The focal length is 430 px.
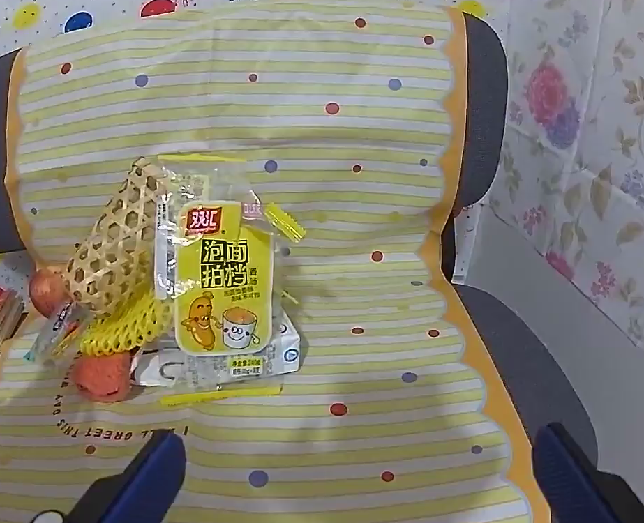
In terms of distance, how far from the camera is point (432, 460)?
1.011ft

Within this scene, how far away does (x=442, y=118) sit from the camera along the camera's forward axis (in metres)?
0.47

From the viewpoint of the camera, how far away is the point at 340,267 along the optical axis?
1.853 feet

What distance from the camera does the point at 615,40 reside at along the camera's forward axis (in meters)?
0.44

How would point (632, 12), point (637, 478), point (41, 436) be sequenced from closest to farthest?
1. point (41, 436)
2. point (632, 12)
3. point (637, 478)

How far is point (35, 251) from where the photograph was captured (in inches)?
20.08

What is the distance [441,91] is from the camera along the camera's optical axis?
466 mm

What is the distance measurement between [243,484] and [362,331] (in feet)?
0.71

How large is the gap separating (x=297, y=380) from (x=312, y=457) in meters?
0.09

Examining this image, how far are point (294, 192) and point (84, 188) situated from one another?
0.852 ft

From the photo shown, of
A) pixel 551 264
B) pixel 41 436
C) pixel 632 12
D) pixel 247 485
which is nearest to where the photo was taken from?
pixel 247 485

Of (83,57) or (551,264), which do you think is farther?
(551,264)

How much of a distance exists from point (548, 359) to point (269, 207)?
0.32m

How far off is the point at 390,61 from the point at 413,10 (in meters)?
0.08

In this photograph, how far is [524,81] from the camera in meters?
0.66

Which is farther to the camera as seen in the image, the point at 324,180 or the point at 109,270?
the point at 324,180

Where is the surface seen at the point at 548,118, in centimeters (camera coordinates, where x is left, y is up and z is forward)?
(-36.7, 24.9, 61.9)

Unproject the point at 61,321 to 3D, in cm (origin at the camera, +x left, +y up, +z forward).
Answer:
(29.9, -5.8, 42.3)

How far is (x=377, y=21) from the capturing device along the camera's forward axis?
17.84 inches

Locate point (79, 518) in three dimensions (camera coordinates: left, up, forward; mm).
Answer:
(50, -49, 64)

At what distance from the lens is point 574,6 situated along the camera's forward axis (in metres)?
0.49

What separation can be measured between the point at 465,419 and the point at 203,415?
9.00 inches

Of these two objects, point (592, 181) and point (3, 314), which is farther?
point (592, 181)
